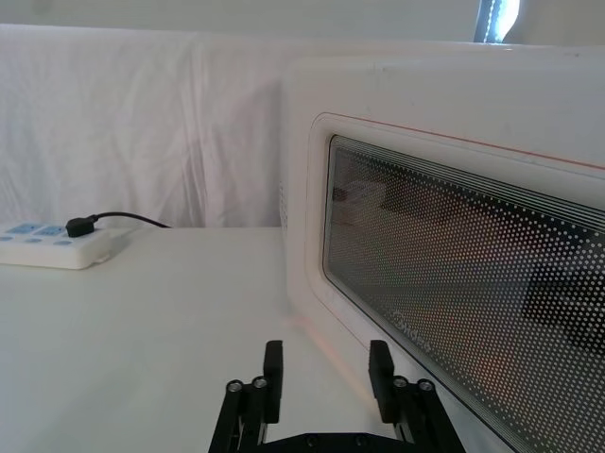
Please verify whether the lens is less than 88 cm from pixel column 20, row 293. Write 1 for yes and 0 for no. 1
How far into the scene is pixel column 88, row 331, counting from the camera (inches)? It's about 14.3 in away.
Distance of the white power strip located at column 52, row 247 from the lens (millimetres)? It's roughly 465 mm from the lens.
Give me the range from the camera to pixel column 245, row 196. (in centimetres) Its depth is about 68.3 cm.
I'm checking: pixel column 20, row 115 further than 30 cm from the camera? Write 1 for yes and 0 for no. 1
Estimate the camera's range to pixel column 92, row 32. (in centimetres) 57.7 cm.
